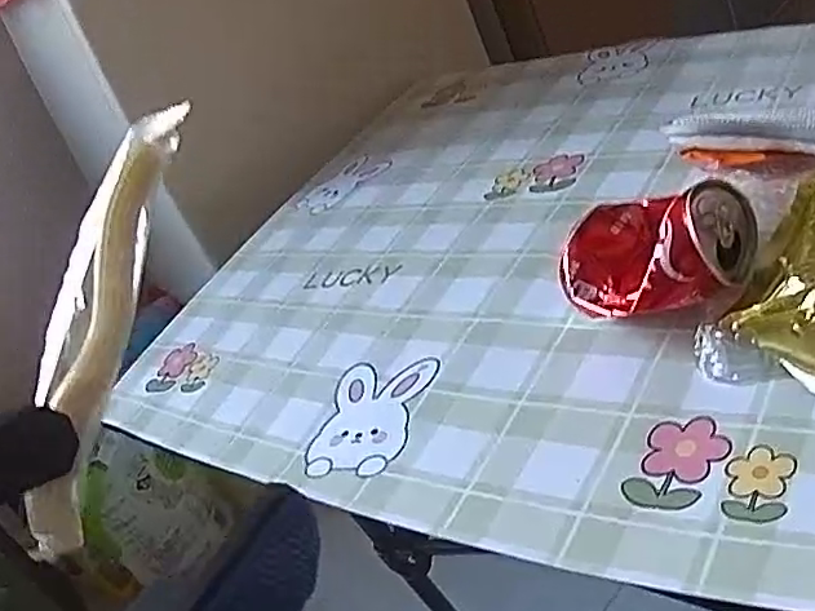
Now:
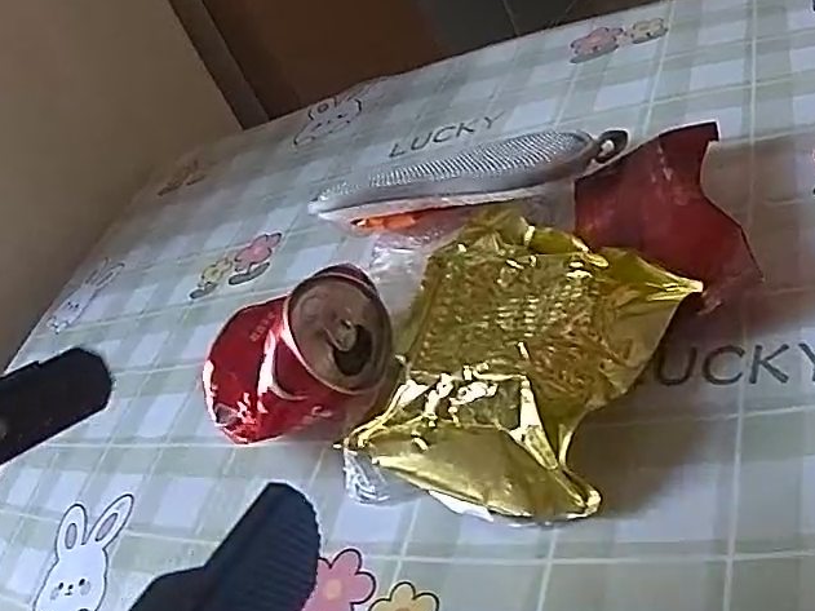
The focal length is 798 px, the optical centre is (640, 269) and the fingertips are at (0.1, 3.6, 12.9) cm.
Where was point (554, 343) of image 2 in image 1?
out of view
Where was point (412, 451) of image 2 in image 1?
[789, 336]
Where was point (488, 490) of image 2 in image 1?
out of view
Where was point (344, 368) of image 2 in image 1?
[723, 263]
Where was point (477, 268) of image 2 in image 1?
out of view
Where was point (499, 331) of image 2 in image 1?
out of view
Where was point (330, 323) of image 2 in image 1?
[717, 222]
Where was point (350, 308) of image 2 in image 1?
[730, 214]
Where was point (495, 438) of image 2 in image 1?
out of view
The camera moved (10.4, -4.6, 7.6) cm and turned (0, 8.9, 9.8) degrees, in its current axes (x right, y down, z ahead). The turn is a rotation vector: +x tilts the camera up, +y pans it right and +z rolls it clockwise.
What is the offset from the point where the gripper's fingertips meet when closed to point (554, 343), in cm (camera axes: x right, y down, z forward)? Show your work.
Same point in image 1: out of view, so can't triangulate
Depth by eye: about 29.6 cm
Right of the camera = (x - centre x) * depth / focal length = (554 - 640) * 29.6 / 798 = -3.2 cm
Down from the camera = (y - centre y) * depth / focal length = (343 - 269) * 29.6 / 798 = 2.7 cm
From the fingertips = (right, down, depth) - fingertips = (-3.2, 2.7, 29.6) - (0.1, 3.6, 12.9) = (-3.3, -0.9, 16.7) cm
If I closed now, would that point be between the fingertips? no
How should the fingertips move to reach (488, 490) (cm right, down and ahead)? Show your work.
Same point in image 1: out of view, so can't triangulate
Depth by eye: about 28.1 cm
Right of the camera: about -5.6 cm
Down from the camera: about 8.1 cm
From the fingertips = (right, down, depth) - fingertips = (-5.6, 8.1, 28.1) - (0.1, 3.6, 12.9) = (-5.7, 4.5, 15.2) cm
If I closed now, would that point be between the fingertips? no
